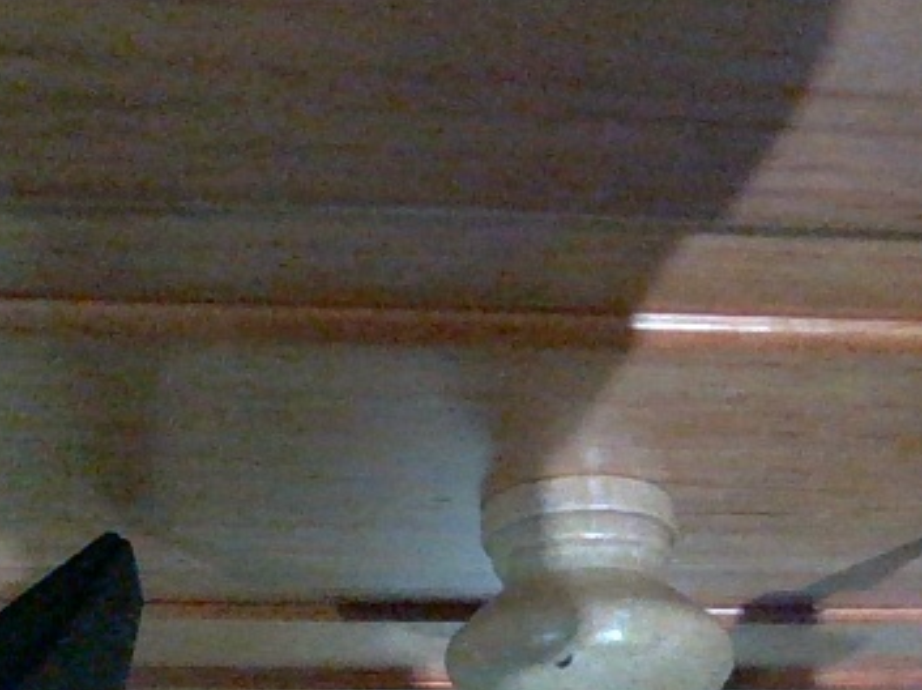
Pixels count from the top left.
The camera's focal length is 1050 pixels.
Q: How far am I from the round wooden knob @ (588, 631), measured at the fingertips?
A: Roughly 2.1 centimetres.
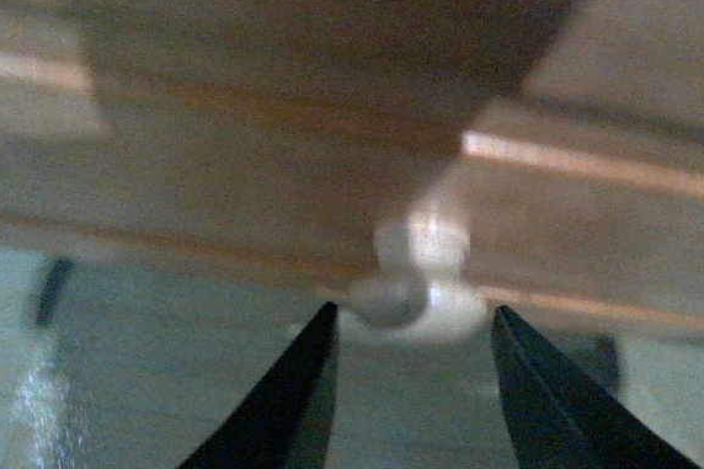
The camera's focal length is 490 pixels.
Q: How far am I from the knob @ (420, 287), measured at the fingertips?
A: Roughly 1.3 centimetres.
